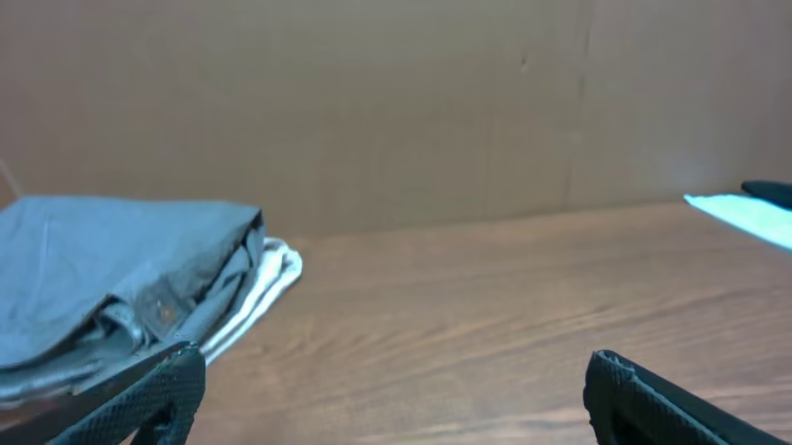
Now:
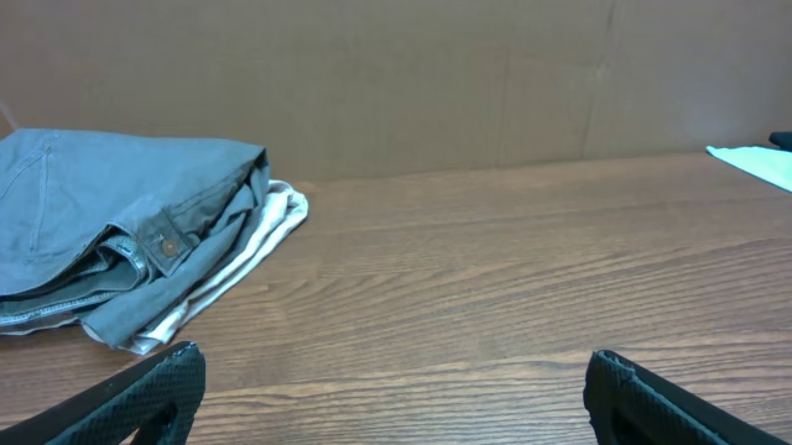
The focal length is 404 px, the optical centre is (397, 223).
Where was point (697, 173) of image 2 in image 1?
[676, 223]
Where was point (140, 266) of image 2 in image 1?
[137, 333]
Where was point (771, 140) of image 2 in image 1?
[743, 188]
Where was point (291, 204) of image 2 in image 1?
[286, 262]
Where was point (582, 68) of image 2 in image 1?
[560, 127]
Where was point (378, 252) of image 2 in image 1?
[371, 310]
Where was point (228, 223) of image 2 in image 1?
[224, 285]
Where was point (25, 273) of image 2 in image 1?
[20, 343]
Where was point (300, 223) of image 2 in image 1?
[294, 281]
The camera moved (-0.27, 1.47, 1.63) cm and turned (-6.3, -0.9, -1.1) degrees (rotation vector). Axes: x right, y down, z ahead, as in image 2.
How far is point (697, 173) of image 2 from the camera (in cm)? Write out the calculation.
Match in image 1: (676, 223)
Lens distortion: small
Corrected for the turn = (676, 223) rotated by (6.3, 0.9, 1.1) degrees = (687, 184)
Shift in y = 184 - 173 = 11 px
Pixels from centre = 184 - 223 = -39 px
Depth = (focal length * move down - pixels from centre * move ahead) / shift = (404 * 1.47 - (-39) * 1.63) / 11 = (593.88 - (-63.57)) / 11 = 657.45 / 11 = 59.8 cm
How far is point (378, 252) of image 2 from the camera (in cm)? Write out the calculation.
Match in image 1: (371, 310)
Lens distortion: small
Corrected for the turn = (371, 310) rotated by (6.3, 0.9, 1.1) degrees = (377, 264)
Shift in y = 264 - 252 = 12 px
Pixels from centre = 264 - 223 = 41 px
Depth = (focal length * move down - pixels from centre * move ahead) / shift = (404 * 1.47 - 41 * 1.63) / 12 = (593.88 - 66.83) / 12 = 527.05 / 12 = 43.9 cm
